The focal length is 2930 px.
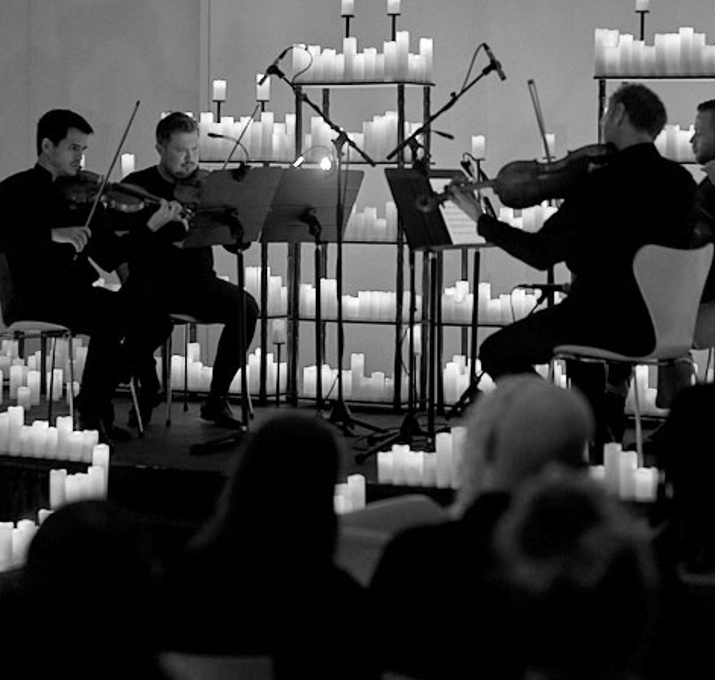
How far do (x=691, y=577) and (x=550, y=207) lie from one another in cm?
802

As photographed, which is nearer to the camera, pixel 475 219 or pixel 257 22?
pixel 475 219

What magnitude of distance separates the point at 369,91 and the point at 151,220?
5122 mm

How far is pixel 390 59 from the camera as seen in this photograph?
12.9 meters

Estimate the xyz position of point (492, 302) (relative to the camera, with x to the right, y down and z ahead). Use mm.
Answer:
(625, -172, 13545)

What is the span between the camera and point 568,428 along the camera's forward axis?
4.86 m

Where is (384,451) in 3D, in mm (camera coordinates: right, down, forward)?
(104, 425, 11146)

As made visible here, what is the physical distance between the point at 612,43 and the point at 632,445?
6.24 ft

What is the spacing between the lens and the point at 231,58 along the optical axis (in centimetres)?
1727

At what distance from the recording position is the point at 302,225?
11665 millimetres

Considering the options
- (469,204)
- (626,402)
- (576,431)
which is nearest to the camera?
(576,431)

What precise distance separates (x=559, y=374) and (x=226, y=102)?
3.37m

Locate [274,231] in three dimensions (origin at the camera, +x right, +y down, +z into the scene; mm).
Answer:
(-326, -424, 11459)

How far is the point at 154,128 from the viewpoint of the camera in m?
18.0

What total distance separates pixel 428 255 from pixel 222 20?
5.99m

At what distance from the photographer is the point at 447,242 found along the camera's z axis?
1105 centimetres

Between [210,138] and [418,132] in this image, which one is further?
[210,138]

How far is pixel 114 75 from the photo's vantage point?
18.3 m

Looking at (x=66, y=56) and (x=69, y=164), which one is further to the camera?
(x=66, y=56)

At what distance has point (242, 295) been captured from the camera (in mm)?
11487

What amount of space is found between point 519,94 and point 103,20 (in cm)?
342

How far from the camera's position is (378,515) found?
5679 mm

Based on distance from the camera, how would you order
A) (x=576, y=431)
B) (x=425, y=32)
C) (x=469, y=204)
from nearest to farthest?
(x=576, y=431) → (x=469, y=204) → (x=425, y=32)
